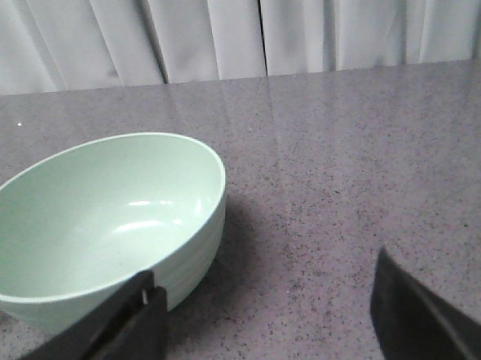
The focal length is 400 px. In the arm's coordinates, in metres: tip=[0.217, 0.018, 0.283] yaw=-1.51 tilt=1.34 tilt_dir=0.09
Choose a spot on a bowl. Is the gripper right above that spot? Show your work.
Bowl: at (112, 208)
Spot straight below the gripper: below the image
Gap right in the image ≈ -0.169 m
Gap up in the image ≈ 0.245 m
Image right, in the arm's axes = (cos(yaw), sin(yaw)) = (cos(-1.51), sin(-1.51)) = (0.061, -0.998)
Image up, in the arm's axes = (-sin(yaw), cos(yaw)) = (0.998, 0.061)
Move = gap right × image right + gap up × image up = -0.169 × (0.061, -0.998) + 0.245 × (0.998, 0.061) = (0.234, 0.184) m
New position = tip + move = (0.217, 0.018) + (0.234, 0.184) = (0.451, 0.202) m
Length of the move = √(0.234² + 0.184²) = 0.298 m
Lined up (within 0.02 m)? 0.298 ≥ 0.02, so no
